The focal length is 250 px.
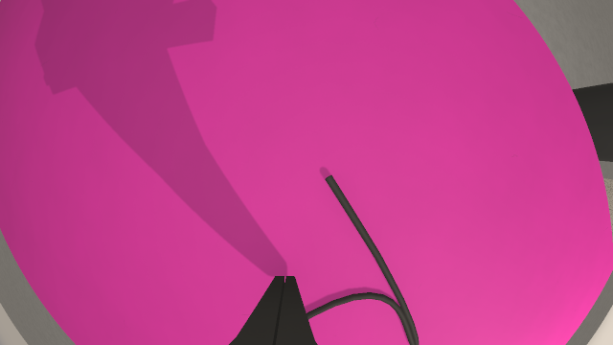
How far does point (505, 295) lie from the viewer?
0.398 feet

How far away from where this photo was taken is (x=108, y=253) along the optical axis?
0.392 ft

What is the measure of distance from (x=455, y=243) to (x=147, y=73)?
196 mm

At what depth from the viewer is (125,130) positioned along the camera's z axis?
0.112 meters

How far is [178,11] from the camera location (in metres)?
0.105

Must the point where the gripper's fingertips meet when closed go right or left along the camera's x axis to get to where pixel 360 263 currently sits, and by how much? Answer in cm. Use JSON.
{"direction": "right", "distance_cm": 3.8}

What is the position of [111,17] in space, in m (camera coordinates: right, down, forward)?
(-0.130, -0.103, 0.104)

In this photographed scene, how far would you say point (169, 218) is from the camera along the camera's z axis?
11.6 cm

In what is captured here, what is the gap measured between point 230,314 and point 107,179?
109 millimetres

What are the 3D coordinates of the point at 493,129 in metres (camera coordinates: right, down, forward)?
(0.107, -0.024, 0.110)

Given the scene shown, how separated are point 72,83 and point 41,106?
1.98 inches

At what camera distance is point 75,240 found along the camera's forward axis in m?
0.119

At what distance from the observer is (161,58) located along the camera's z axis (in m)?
0.108

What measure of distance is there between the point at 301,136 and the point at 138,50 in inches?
4.32

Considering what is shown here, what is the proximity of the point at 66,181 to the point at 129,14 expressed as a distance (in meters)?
0.122

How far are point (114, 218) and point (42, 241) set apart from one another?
0.122 metres

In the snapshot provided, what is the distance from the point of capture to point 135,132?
0.112m

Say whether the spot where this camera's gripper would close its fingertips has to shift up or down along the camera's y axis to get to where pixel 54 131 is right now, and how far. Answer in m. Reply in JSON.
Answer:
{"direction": "up", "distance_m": 0.085}

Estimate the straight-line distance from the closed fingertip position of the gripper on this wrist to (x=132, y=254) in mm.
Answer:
96

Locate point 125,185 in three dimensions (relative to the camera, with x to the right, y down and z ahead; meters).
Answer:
(-0.104, 0.007, 0.115)

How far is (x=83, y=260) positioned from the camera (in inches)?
4.75

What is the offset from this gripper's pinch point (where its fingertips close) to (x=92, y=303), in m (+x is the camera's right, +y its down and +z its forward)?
(-0.163, 0.051, 0.010)
